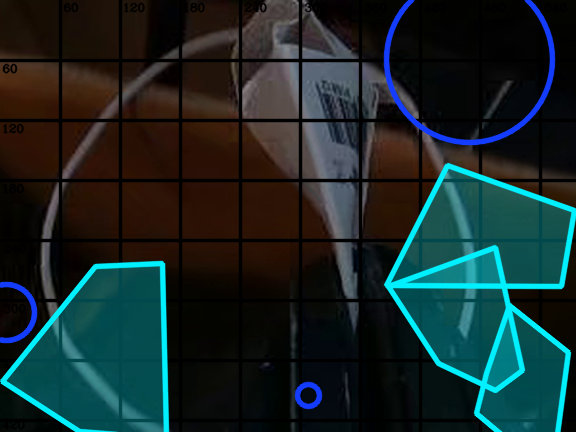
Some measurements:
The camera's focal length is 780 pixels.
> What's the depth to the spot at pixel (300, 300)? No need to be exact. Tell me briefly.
Around 89mm.
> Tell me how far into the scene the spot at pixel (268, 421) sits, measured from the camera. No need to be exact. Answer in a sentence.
The camera is 78mm from the spot at pixel (268, 421).
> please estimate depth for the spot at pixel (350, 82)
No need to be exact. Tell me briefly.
124mm or so.
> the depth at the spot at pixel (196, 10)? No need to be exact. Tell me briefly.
About 371mm.
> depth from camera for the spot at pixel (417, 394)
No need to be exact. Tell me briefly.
Around 75mm.
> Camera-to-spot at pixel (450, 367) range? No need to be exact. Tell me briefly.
78mm.
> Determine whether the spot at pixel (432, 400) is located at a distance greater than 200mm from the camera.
No
